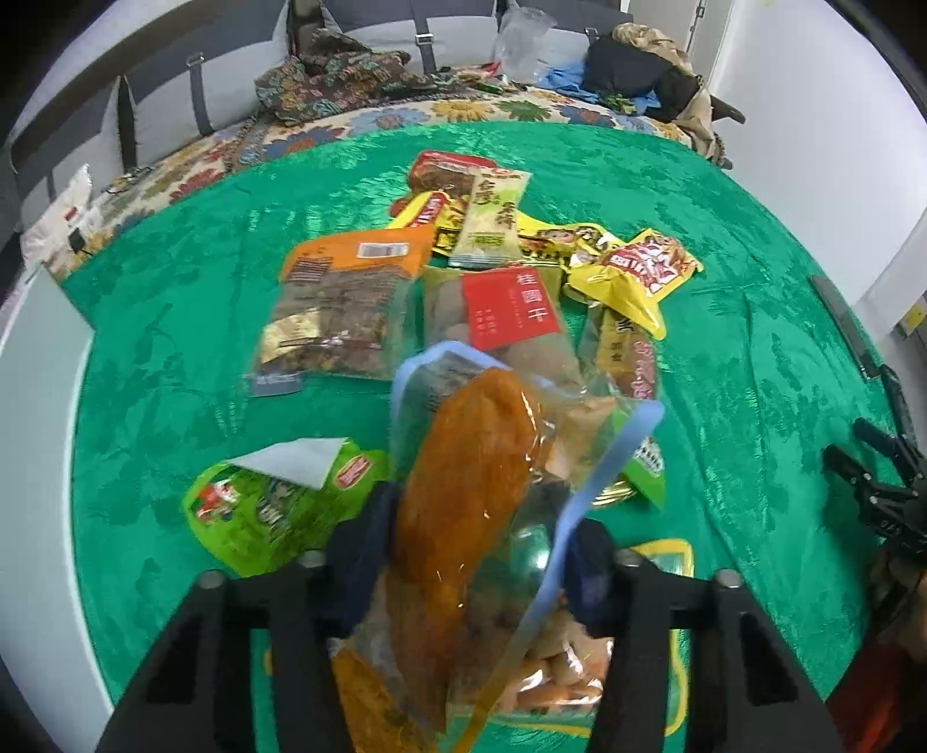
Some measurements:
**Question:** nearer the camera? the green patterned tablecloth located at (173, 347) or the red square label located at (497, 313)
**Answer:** The red square label.

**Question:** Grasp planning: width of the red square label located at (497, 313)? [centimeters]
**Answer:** 3.5 cm.

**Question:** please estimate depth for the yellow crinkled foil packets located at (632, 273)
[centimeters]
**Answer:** 18.3 cm.

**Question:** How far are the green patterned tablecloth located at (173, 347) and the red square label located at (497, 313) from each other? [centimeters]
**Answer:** 21.9 cm.

